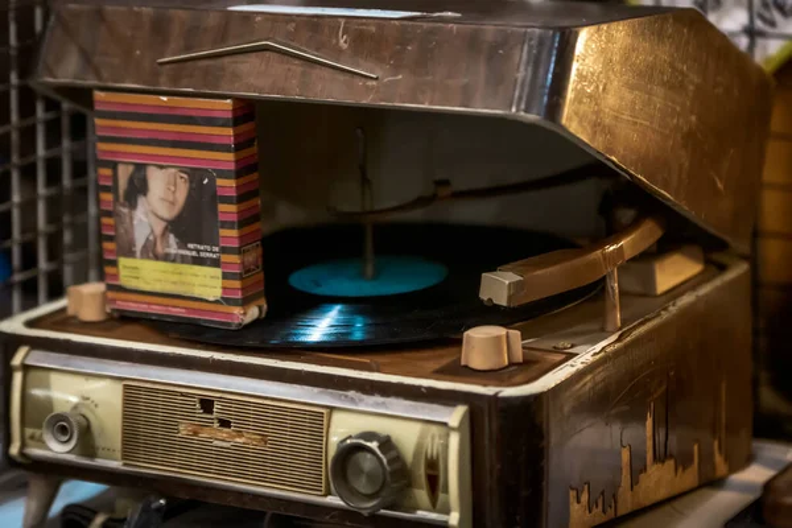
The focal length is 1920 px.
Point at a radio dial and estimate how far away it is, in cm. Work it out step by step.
Pixel: (368, 471)
Edges: (355, 434), (382, 508)
Apparent span = √((382 − 355)² + (508 − 434)²) = 79 px
True span ≈ 4.4 cm
Depth = focal length × true span / apparent span = 1920 × 4.4 / 79 = 106.9 cm
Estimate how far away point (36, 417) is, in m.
1.18
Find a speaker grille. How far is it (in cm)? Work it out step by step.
Pixel: (225, 438)
Edges: (124, 420), (322, 454)
Apparent span = √((322 − 124)² + (454 − 420)²) = 201 px
True span ≈ 11.7 cm
Depth = focal length × true span / apparent span = 1920 × 11.7 / 201 = 111.8 cm
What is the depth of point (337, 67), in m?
1.08
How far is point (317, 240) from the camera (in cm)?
134.3
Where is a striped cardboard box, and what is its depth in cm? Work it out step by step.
Pixel: (181, 207)
Edges: (160, 97), (202, 324)
Apparent span = √((202 − 160)² + (324 − 97)²) = 231 px
True span ≈ 13.8 cm
Depth = focal length × true span / apparent span = 1920 × 13.8 / 231 = 114.7 cm
